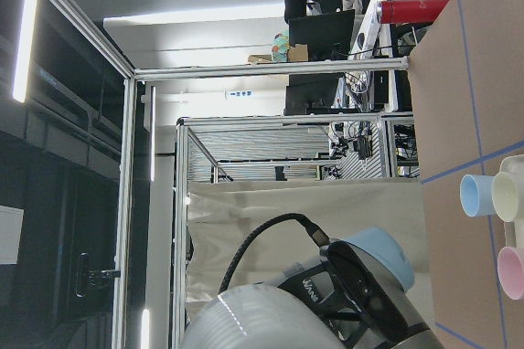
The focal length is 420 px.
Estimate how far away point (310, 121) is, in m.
2.001
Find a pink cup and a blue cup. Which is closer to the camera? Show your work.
Pink cup: at (511, 258), depth ~ 63.8 cm
Blue cup: at (475, 185), depth ~ 73.9 cm
Comparison: 63.8 < 73.9
Answer: pink cup
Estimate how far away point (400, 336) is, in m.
0.321
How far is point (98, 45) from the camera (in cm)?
115.5
